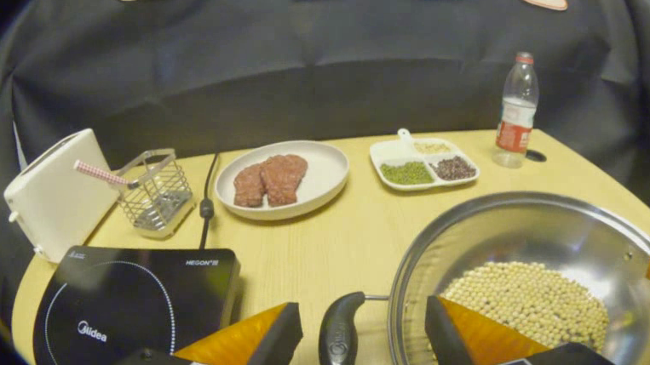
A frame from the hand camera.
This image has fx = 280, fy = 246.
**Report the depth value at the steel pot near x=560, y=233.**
7.5 in

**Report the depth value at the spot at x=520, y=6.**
14.0 in

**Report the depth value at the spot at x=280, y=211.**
12.9 in

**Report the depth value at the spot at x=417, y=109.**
20.7 in

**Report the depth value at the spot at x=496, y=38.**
16.3 in

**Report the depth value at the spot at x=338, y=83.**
19.3 in

